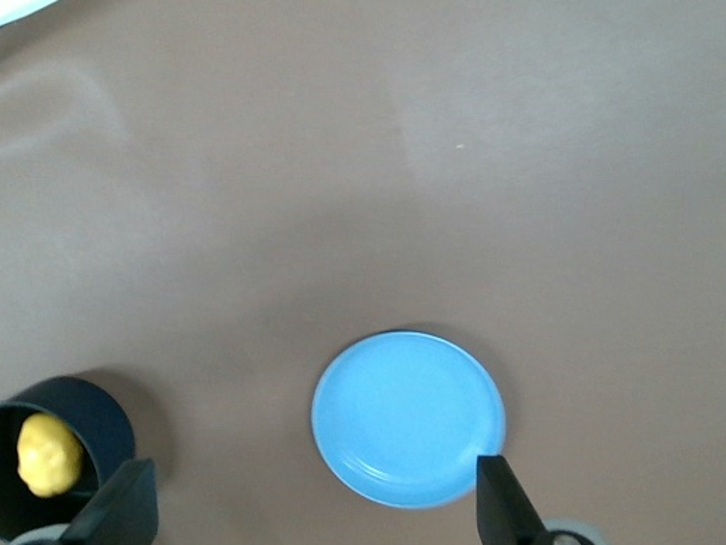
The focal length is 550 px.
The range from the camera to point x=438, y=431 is 58.7 cm.
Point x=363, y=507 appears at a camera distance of 62.5 cm.
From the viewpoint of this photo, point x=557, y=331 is 56.3 cm away.
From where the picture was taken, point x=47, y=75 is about 56.3 cm away.
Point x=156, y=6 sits 53.8 cm from the camera.
